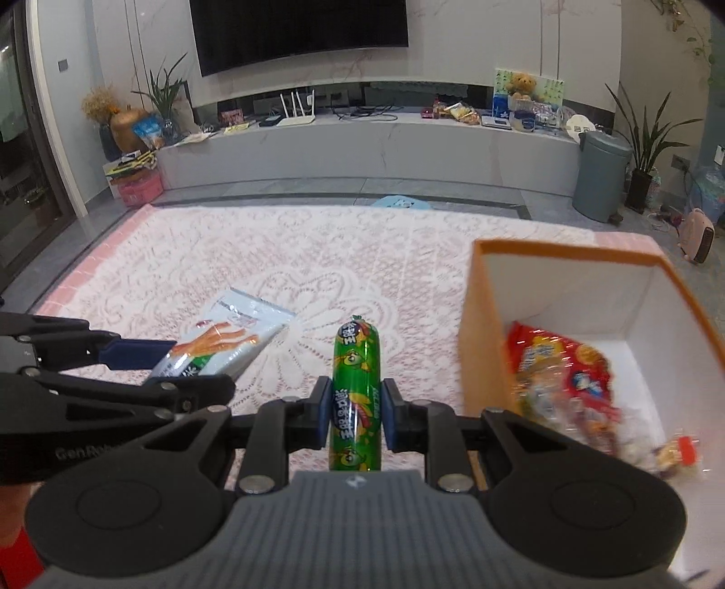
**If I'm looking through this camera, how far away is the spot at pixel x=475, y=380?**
0.241 m

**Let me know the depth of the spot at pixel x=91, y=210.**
2.046 m

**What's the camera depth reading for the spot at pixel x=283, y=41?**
1.340 m

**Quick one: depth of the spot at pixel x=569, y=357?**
0.268 m

